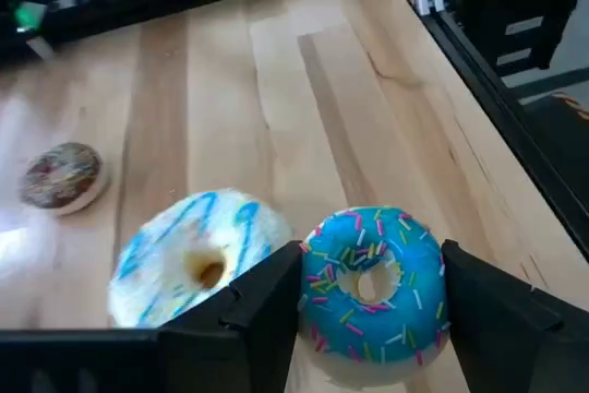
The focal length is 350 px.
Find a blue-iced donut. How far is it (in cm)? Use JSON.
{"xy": [373, 332], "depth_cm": 8.7}
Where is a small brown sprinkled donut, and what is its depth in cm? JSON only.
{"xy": [64, 179], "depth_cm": 22.2}
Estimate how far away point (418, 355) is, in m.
0.087
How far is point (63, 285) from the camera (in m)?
0.191
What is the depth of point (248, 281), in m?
0.076
